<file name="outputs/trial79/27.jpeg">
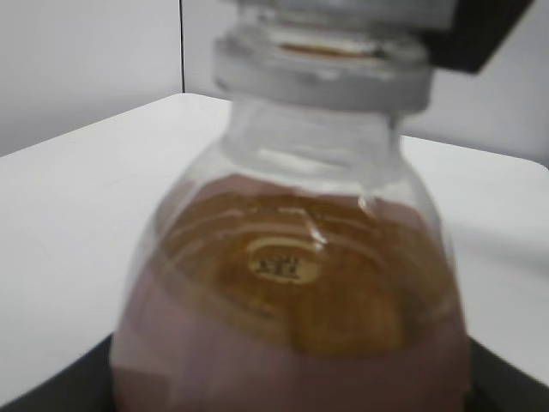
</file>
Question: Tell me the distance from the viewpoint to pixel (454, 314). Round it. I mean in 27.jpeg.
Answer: 12 inches.

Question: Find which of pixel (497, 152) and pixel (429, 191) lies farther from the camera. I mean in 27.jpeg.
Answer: Pixel (497, 152).

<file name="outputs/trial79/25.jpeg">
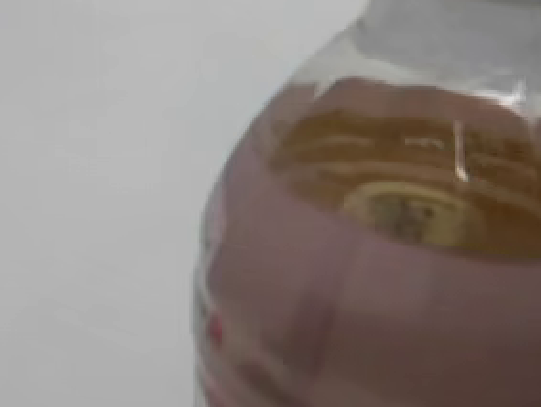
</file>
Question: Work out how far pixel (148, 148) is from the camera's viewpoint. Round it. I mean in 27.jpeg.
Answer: 21 inches.

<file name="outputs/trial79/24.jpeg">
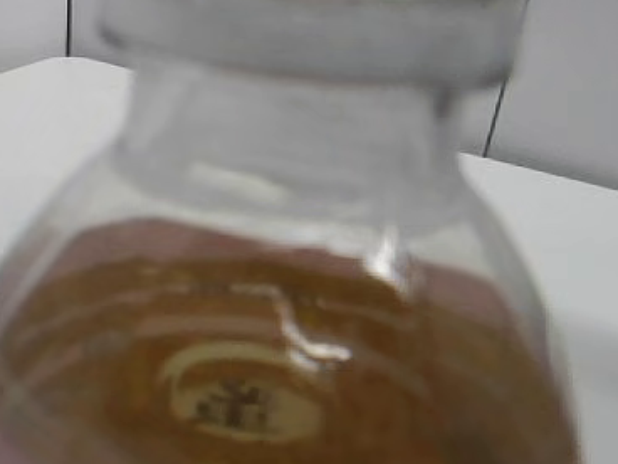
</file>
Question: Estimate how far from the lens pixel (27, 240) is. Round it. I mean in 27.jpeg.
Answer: 13 inches.

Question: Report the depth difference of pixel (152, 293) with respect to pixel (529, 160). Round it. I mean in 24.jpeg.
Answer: -11 inches.

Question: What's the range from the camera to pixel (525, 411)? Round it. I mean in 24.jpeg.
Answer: 14 inches.

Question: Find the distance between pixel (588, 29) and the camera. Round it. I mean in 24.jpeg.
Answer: 24 inches.

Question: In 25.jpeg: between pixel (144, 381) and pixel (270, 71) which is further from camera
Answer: Pixel (270, 71).

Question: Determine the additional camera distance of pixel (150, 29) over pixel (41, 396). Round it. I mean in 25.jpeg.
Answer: 12 inches.

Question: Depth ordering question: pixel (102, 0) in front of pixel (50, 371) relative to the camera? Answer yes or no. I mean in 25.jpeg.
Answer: No.

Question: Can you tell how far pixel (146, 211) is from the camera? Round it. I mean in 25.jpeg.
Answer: 17 inches.

